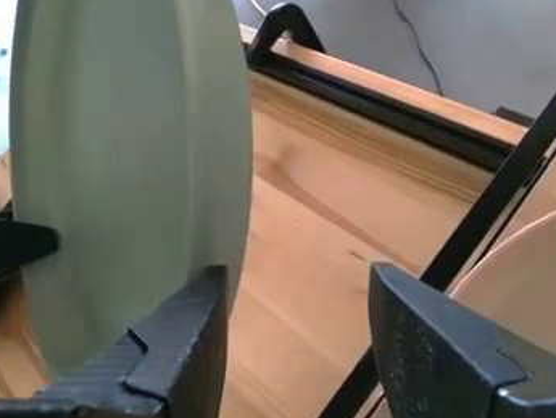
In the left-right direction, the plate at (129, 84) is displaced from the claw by 5cm left.
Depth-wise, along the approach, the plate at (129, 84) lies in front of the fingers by 9cm.
